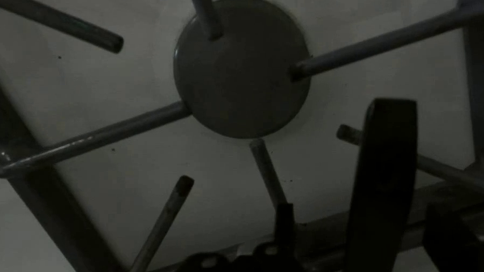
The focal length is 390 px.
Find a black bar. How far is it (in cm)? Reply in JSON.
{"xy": [386, 197], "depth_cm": 14.8}
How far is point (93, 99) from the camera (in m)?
0.21
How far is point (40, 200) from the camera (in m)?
0.21
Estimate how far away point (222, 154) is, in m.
0.23
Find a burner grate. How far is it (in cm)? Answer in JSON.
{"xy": [96, 136], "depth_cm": 18.3}
